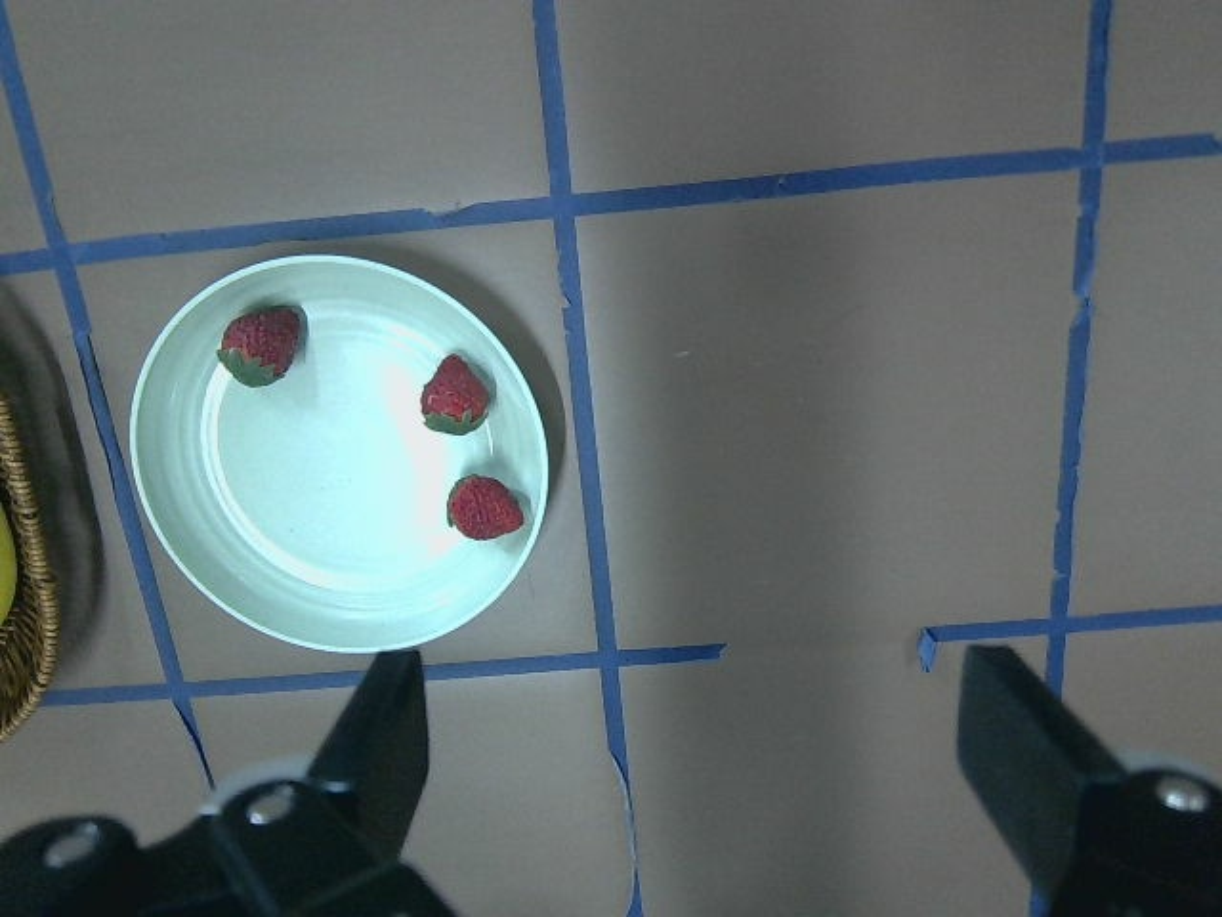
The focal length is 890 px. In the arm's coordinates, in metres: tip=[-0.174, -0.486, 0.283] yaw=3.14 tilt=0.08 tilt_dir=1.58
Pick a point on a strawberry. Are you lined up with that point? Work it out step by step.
Strawberry: pixel (482, 507)
Spot straight below the gripper: (661, 371)
Offset right in the image ≈ -0.085 m
Offset up in the image ≈ -0.058 m
Image right, in the arm's axes = (cos(yaw), sin(yaw)) = (cos(3.14), sin(3.14)) = (-1.000, 0.002)
Image up, in the arm's axes = (-sin(yaw), cos(yaw)) = (-0.002, -1.000)
Move = offset right * image right + offset up * image up = -0.085 * (-1.000, 0.002) + (-0.058) * (-0.002, -1.000) = (0.085, 0.058) m
Goal = tip + move = (-0.174, -0.486) + (0.085, 0.058) = (-0.089, -0.428) m
Distance to move = sqrt(0.085^2 + 0.058^2) = 0.103 m
Lined up (within 0.02 m)? 0.103 >= 0.02, so no
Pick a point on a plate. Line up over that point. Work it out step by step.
Plate: pixel (294, 495)
Spot straight below the gripper: (661, 371)
Offset right in the image ≈ -0.184 m
Offset up in the image ≈ -0.060 m
Image right, in the arm's axes = (cos(yaw), sin(yaw)) = (cos(3.14), sin(3.14)) = (-1.000, 0.002)
Image up, in the arm's axes = (-sin(yaw), cos(yaw)) = (-0.002, -1.000)
Move = offset right * image right + offset up * image up = -0.184 * (-1.000, 0.002) + (-0.060) * (-0.002, -1.000) = (0.184, 0.060) m
Goal = tip + move = (-0.174, -0.486) + (0.184, 0.060) = (0.010, -0.426) m
Distance to move = sqrt(0.184^2 + 0.060^2) = 0.194 m
Lined up before moving (within 0.02 m)? 0.194 >= 0.02, so no
